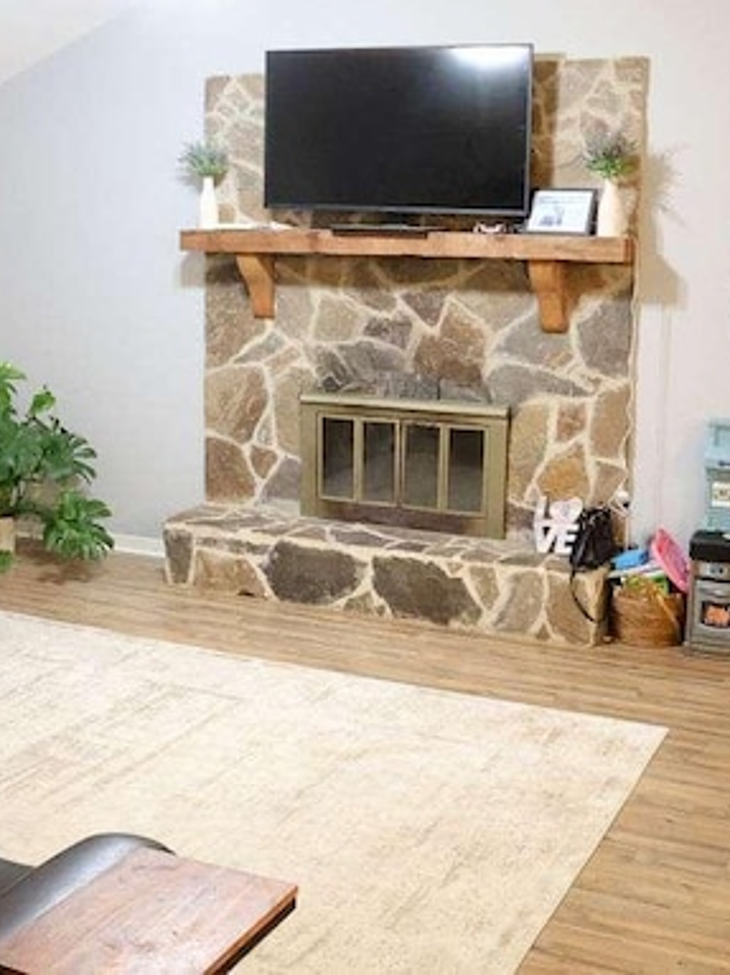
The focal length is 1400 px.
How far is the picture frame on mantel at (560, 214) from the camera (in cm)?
576.2
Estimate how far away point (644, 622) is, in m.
5.56
